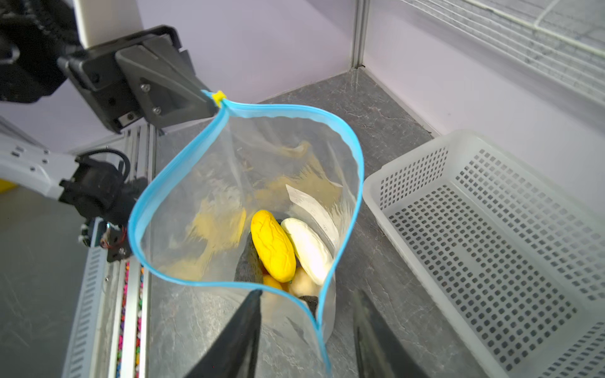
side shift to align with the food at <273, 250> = Left by 1.7in
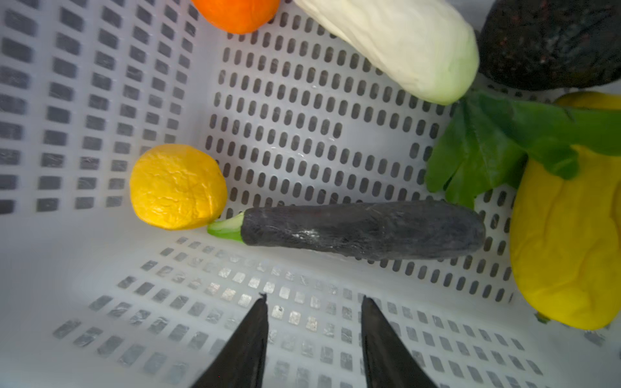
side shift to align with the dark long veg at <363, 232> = Right by 1.2in
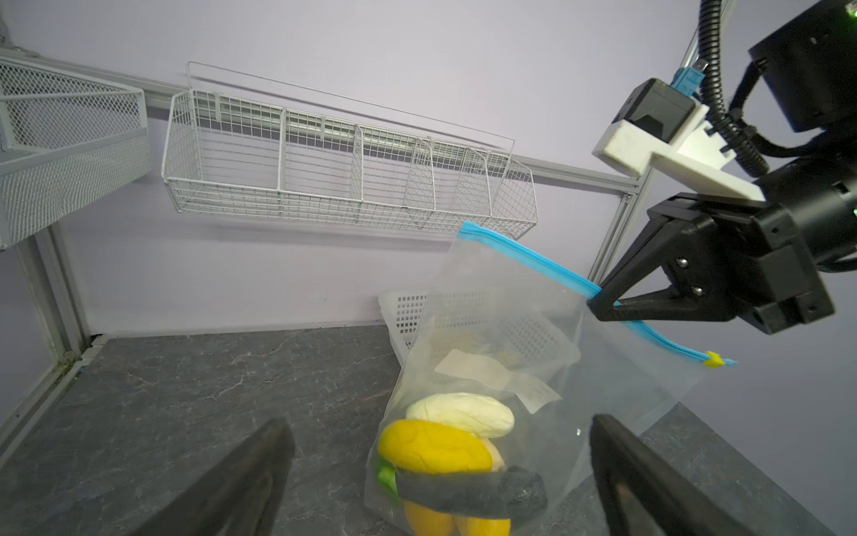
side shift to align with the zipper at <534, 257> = Right by 3.0in
